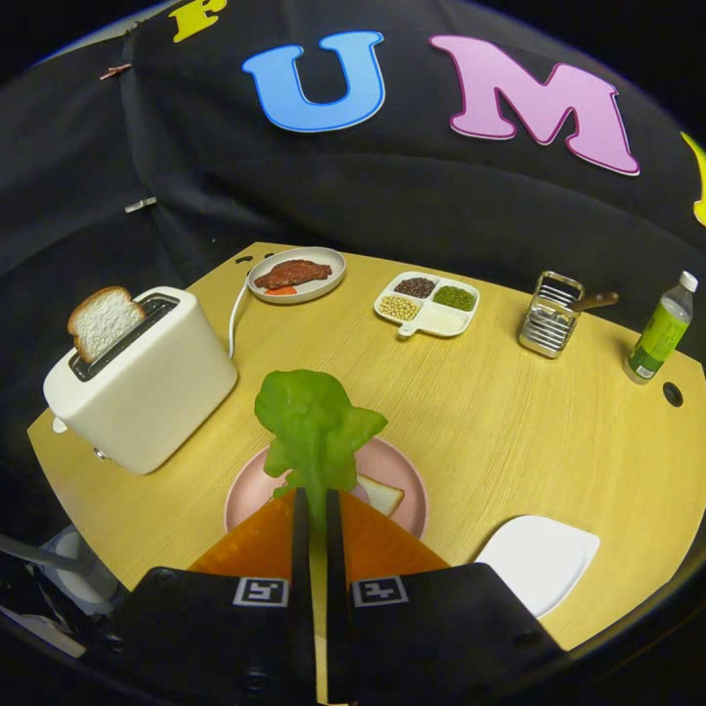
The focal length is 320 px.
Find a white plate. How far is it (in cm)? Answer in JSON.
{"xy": [324, 256], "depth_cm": 67.0}
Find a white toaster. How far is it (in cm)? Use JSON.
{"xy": [136, 398], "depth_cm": 29.9}
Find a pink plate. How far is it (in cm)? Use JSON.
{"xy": [384, 464], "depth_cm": 31.1}
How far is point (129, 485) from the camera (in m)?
0.351
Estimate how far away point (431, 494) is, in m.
0.298
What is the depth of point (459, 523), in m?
0.267
